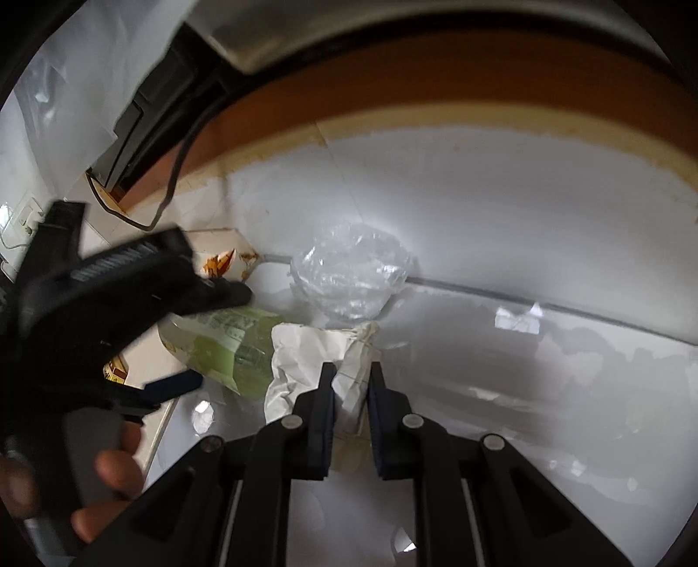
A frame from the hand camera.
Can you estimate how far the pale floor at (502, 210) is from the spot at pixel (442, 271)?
~2.5 inches
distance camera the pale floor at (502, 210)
~4.0 inches
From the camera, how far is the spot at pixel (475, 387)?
~5.5 inches
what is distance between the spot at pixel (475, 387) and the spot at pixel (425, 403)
~1.3 inches
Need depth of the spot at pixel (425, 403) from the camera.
~5.7 inches
